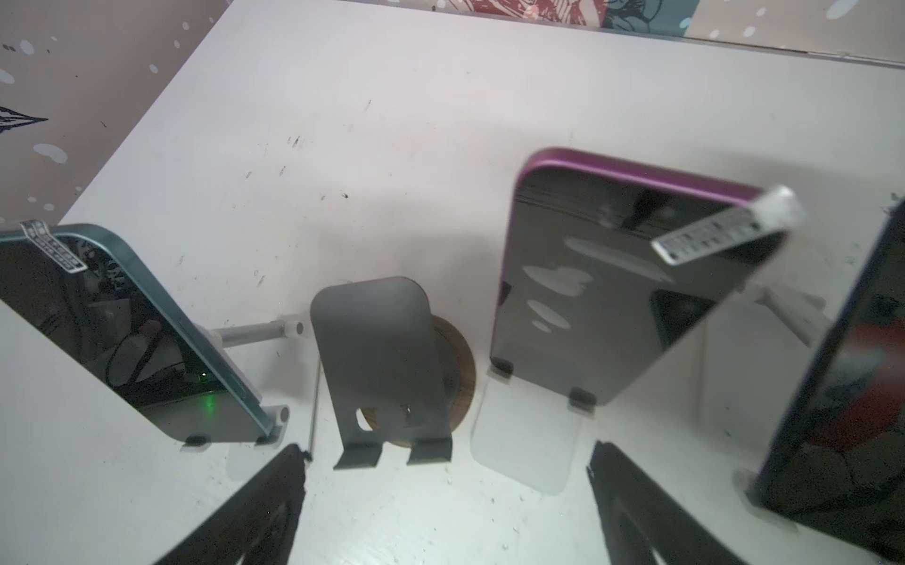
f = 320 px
The separation between the fingertips and the stand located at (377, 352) measures 94 mm.
